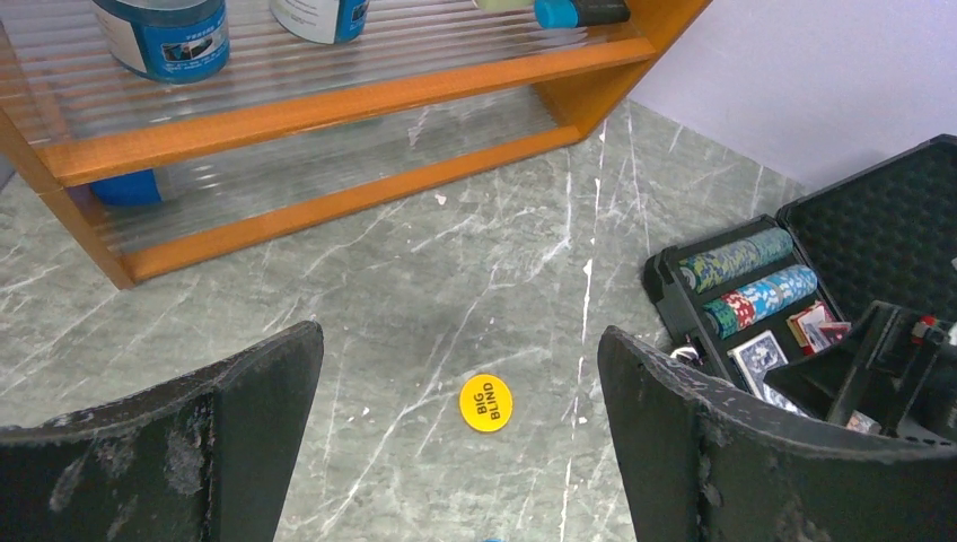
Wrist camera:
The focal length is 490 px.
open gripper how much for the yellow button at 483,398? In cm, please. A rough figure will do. roughly 5 centimeters
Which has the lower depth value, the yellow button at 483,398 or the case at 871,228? The closer one is the yellow button.
